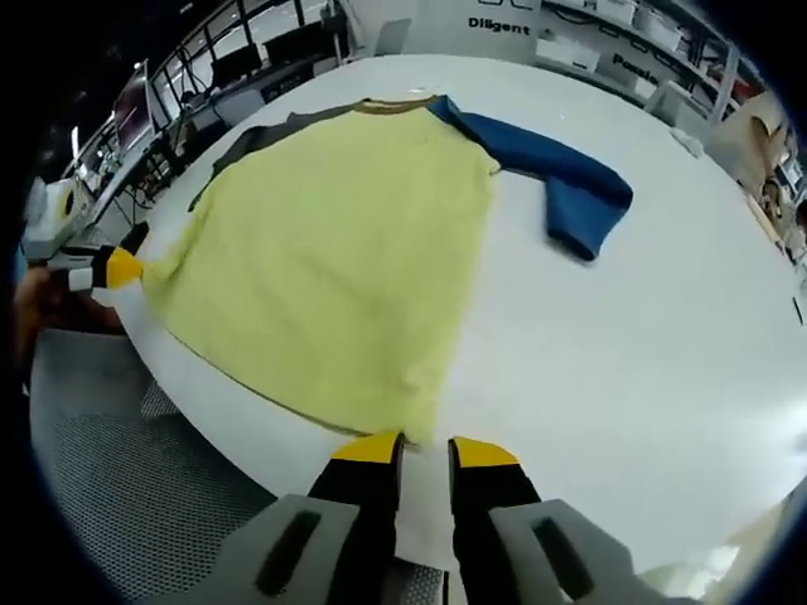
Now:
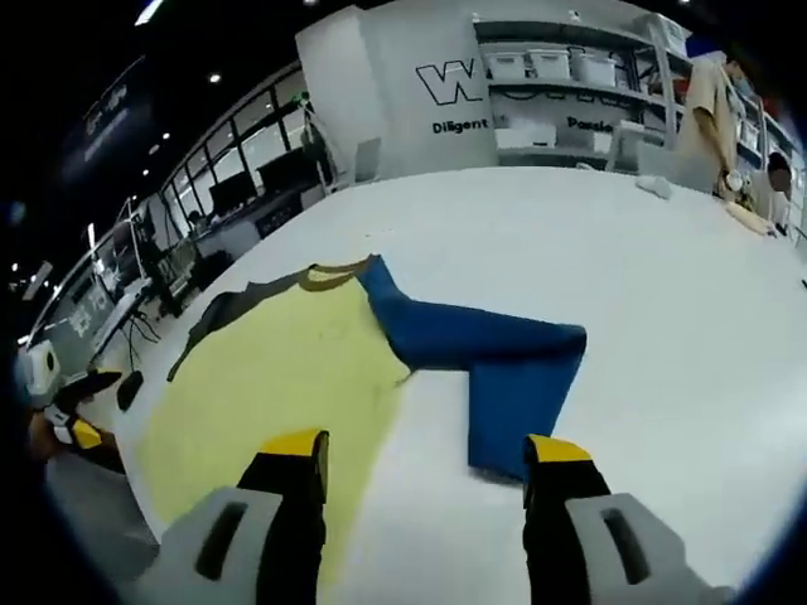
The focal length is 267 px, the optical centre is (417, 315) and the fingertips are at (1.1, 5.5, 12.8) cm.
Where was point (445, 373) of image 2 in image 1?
[525, 178]
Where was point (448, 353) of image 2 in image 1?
[531, 162]
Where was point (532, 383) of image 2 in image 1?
[592, 207]
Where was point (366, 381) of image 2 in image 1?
[459, 169]
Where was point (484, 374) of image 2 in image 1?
[558, 186]
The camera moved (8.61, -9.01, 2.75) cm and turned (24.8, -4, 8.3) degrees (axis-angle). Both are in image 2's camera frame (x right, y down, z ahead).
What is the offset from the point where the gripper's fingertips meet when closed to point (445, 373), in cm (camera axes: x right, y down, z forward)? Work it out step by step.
In image 1: (525, 178)
Lens distortion: too large to triangulate
Estimated depth ≈ 21.7 cm
Right of the camera = (x − centre x) × depth ÷ focal length = (445 − 417) × 21.7 ÷ 267 = 2.3 cm
Down from the camera = (y − centre y) × depth ÷ focal length = (373 − 315) × 21.7 ÷ 267 = 4.7 cm
From the fingertips = (right, down, depth) − fingertips = (2.3, 4.7, 21.7) − (1.1, 5.5, 12.8) = (1.2, -0.8, 8.9) cm
If I closed now, would that point be between the fingertips? no
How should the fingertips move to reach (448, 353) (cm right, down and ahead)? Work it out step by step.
In image 1: (531, 162)
Lens distortion: too large to triangulate
Estimated depth ≈ 21.8 cm
Right of the camera = (x − centre x) × depth ÷ focal length = (448 − 417) × 21.8 ÷ 267 = 2.5 cm
Down from the camera = (y − centre y) × depth ÷ focal length = (353 − 315) × 21.8 ÷ 267 = 3.1 cm
From the fingertips = (right, down, depth) − fingertips = (2.5, 3.1, 21.8) − (1.1, 5.5, 12.8) = (1.4, -2.4, 9.0) cm
If I closed now, would that point be between the fingertips? no
